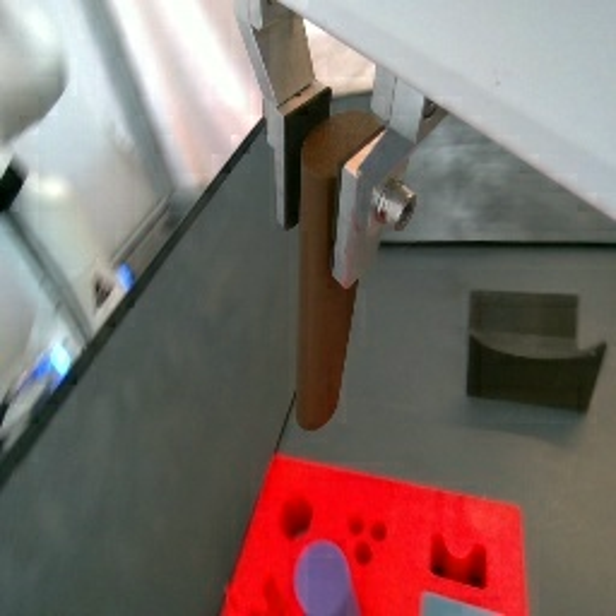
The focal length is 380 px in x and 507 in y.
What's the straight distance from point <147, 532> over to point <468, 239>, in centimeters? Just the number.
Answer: 52.9
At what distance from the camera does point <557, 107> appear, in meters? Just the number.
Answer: 0.060
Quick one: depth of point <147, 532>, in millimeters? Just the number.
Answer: 350
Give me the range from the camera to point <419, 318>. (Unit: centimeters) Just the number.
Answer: 53.2
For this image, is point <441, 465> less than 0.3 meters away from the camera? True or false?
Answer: false
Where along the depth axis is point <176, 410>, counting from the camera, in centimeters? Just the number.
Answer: 40.3
